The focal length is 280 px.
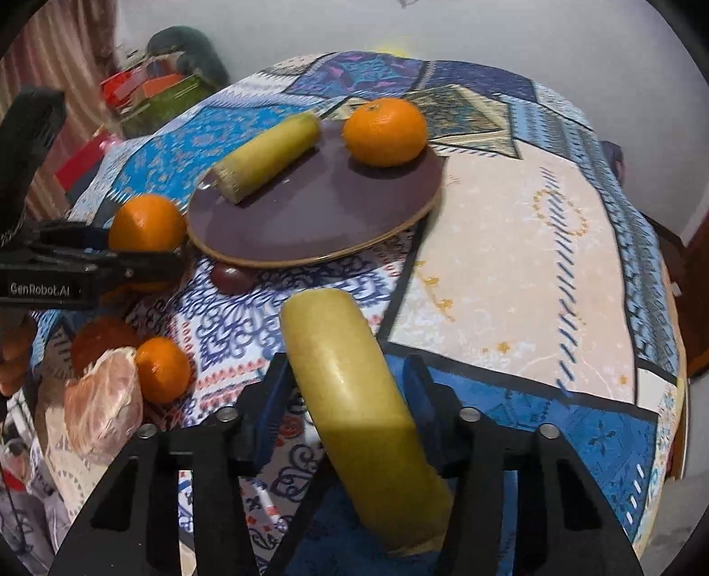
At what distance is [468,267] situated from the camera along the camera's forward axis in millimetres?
155

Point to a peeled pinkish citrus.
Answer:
(103, 410)

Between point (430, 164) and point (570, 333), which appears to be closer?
point (570, 333)

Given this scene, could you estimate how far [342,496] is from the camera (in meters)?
0.092

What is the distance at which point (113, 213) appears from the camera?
236 mm

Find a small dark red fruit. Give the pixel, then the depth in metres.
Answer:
(232,279), 0.149 metres

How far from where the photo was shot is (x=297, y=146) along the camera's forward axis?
0.687 ft

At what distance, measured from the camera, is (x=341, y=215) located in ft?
0.582

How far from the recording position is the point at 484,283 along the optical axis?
0.484 ft

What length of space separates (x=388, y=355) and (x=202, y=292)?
11.8 cm

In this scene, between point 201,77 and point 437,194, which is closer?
point 437,194

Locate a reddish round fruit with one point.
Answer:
(103, 340)

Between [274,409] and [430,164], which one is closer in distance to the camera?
[274,409]

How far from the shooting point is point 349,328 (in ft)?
0.346

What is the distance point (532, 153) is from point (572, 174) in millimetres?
53

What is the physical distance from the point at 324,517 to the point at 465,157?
0.920 feet

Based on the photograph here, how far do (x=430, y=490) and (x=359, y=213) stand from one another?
0.155 m

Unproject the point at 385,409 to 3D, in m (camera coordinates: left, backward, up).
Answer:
(-0.011, -0.090, -0.042)

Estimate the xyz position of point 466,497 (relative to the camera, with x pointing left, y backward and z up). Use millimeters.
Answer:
(-26, -46, -47)

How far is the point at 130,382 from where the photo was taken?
0.254 ft
